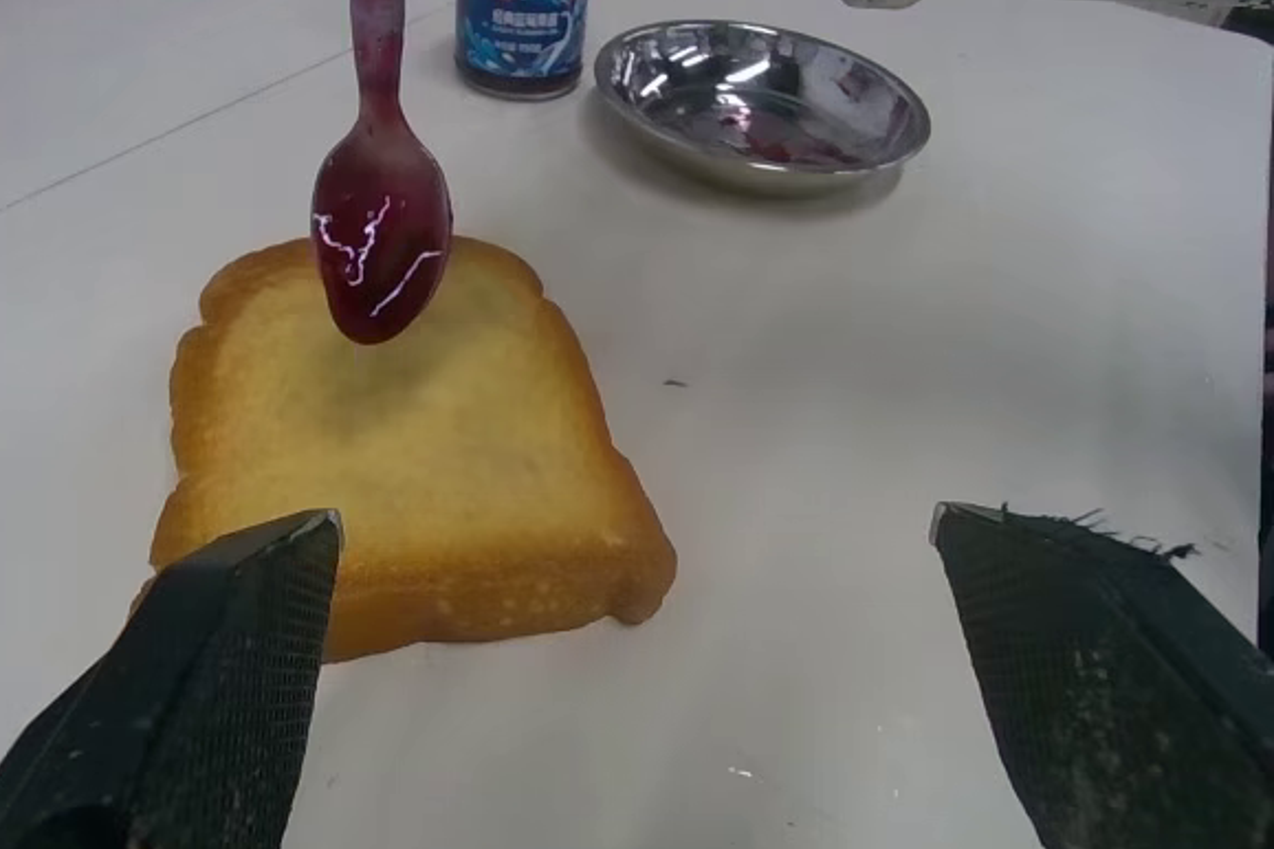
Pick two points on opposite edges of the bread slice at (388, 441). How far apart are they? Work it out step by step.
Real span ≈ 10.2 cm
Opposite edges: (176, 468), (604, 414)
Span in pixels = √((604 − 176)² + (468 − 414)²) = 431 px
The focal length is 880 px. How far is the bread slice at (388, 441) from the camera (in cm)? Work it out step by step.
Distance from the camera = focal length × real span / span in pixels = 880 × 10.2 / 431 = 20.8 cm
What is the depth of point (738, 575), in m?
0.214
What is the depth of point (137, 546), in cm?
19.9
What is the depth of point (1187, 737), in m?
0.063
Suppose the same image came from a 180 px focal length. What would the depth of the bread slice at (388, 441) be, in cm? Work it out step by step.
Distance from the camera = focal length × real span / span in pixels = 180 × 10.2 / 431 = 4.3 cm
